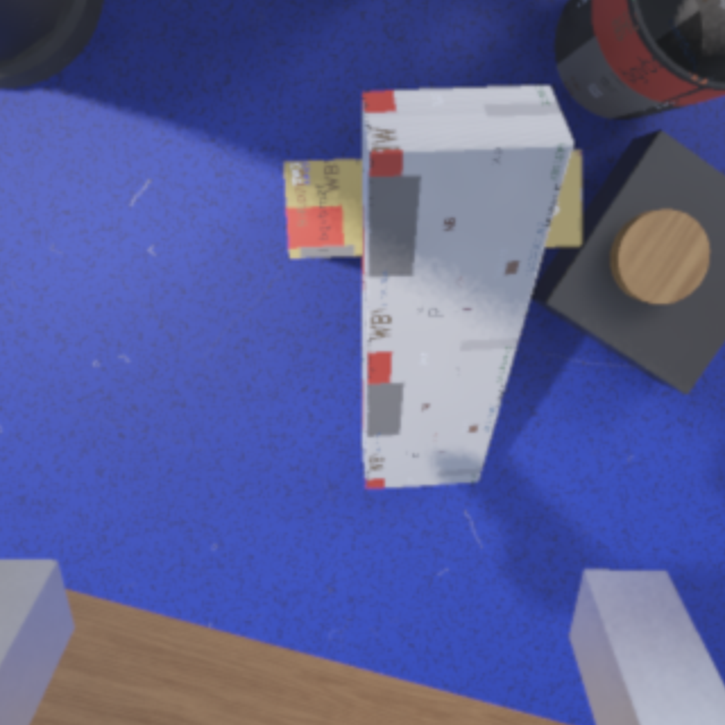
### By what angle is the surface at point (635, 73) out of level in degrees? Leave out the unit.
88

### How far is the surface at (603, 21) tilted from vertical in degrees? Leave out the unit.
2

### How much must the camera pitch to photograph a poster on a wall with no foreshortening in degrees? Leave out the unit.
79

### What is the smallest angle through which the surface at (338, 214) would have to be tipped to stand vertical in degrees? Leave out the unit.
90

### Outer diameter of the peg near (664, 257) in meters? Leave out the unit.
0.038

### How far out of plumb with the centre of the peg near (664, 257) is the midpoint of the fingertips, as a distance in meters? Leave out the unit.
0.145

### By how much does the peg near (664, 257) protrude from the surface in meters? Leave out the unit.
0.008

